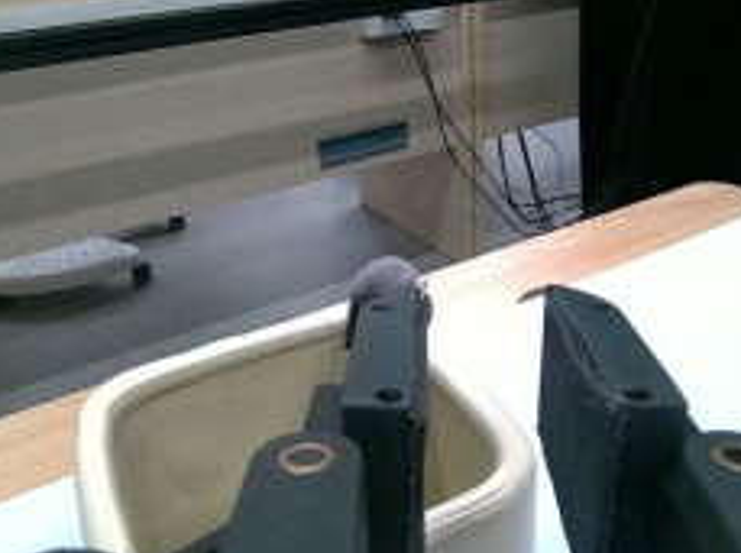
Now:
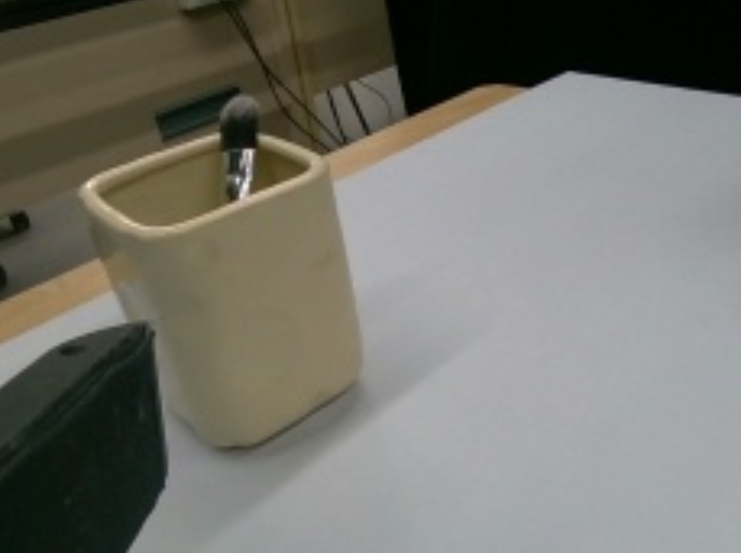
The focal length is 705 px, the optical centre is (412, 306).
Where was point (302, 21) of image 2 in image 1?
[485, 60]
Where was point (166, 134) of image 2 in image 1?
[325, 161]
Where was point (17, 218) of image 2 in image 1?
[175, 220]
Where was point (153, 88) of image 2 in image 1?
[321, 114]
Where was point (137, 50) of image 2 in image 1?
[312, 73]
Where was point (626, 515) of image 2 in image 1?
out of view
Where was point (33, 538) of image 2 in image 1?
on the gripper
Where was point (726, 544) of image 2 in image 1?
out of view
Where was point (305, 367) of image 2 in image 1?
out of view
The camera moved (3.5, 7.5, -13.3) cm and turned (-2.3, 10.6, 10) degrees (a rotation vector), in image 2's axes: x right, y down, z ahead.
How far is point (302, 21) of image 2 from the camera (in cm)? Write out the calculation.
In image 1: (485, 60)
Lens distortion: small
With the camera's turn undone = (485, 60) rotated by (2.3, -10.6, -10) degrees = (308, 29)
Parallax in y = 29 - 21 = 8 px, too small to triangulate
Depth ≈ 168.8 cm
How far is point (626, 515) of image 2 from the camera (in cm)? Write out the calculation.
In image 1: out of view, so can't triangulate
Depth ≈ 24.8 cm
